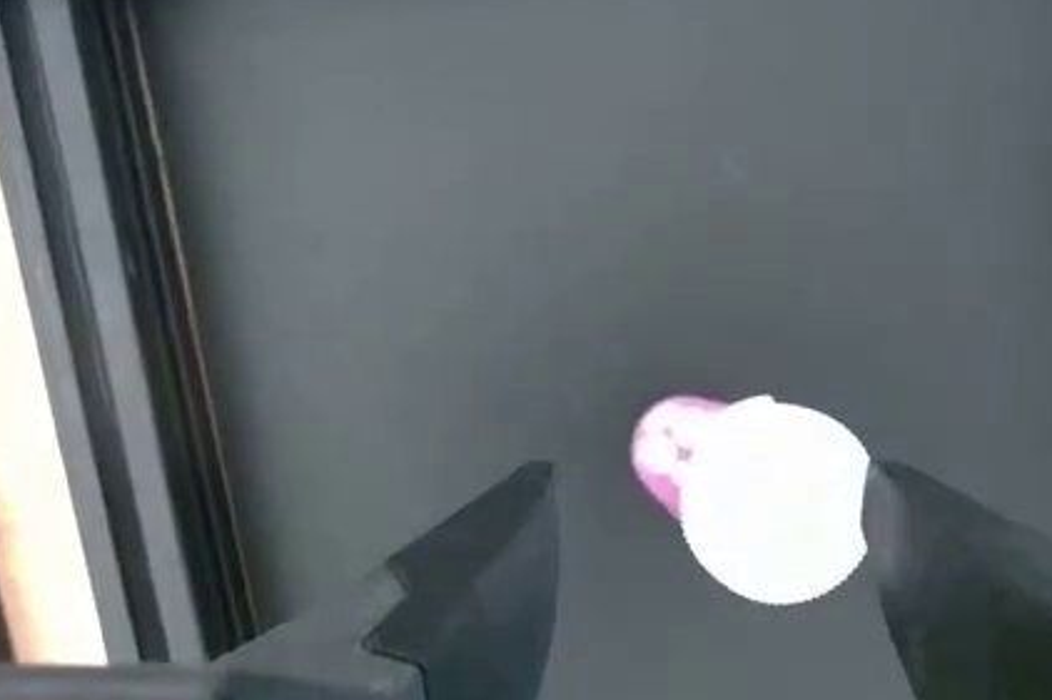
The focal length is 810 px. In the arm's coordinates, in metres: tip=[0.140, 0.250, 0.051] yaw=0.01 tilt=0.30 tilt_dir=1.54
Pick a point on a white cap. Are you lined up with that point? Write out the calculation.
White cap: at (808, 539)
Where the gripper would land: (709, 502)
Offset right in the image ≈ 0.012 m
Offset up in the image ≈ -0.003 m
Image right, in the arm's axes = (cos(yaw), sin(yaw)) = (cos(0.01), sin(0.01)) = (1.000, 0.010)
Image up, in the arm's axes = (-sin(yaw), cos(yaw)) = (-0.010, 1.000)
Move = offset right × image right + offset up × image up = 0.012 × (1.000, 0.010) + (-0.003) × (-0.010, 1.000) = (0.012, -0.003) m
Goal = tip + move = (0.140, 0.250) + (0.012, -0.003) = (0.152, 0.247) m
Length of the move = √(0.012² + (-0.003)²) = 0.012 m
Lined up (within 0.02 m)? 0.012 < 0.02, so yes
